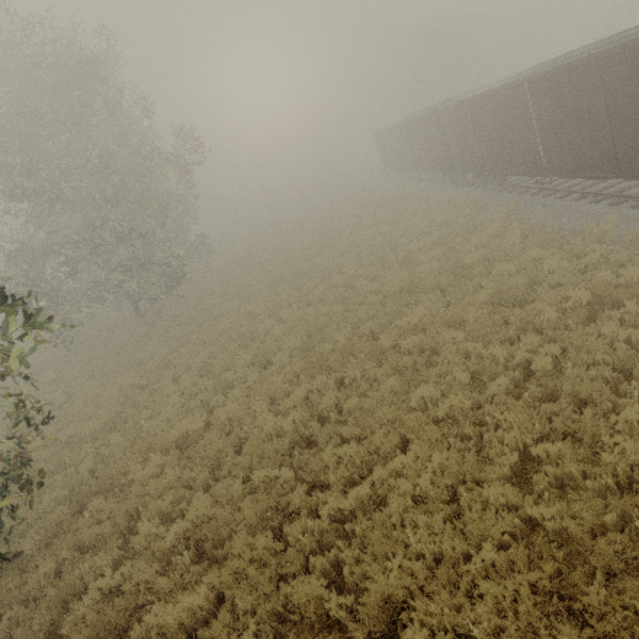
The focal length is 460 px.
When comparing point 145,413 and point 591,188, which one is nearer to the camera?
point 145,413

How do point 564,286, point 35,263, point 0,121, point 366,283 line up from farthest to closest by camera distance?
1. point 35,263
2. point 0,121
3. point 366,283
4. point 564,286

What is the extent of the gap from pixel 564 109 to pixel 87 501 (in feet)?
56.9

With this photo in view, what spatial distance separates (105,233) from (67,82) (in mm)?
6850

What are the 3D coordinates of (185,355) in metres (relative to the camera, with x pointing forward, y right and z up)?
(18.85, -5.29, -1.33)

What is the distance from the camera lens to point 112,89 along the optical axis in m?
22.2

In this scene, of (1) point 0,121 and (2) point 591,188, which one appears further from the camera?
(1) point 0,121

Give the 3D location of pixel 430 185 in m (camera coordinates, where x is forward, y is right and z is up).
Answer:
(32.42, 8.01, 9.73)

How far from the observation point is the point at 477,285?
46.2 feet

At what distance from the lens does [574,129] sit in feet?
46.5

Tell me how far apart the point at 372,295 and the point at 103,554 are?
10111 mm

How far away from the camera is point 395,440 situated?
8.75 meters

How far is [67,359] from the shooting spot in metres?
24.7

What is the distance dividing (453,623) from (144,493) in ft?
24.1

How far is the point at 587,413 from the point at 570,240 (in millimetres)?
9253

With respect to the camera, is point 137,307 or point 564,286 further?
point 137,307

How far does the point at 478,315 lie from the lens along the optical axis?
11.8 meters

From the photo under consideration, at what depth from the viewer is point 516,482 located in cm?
733

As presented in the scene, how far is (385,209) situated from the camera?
31423 mm

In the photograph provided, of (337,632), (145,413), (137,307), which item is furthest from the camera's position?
(137,307)

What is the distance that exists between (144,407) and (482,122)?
1810cm

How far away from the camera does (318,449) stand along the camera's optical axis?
9991 millimetres
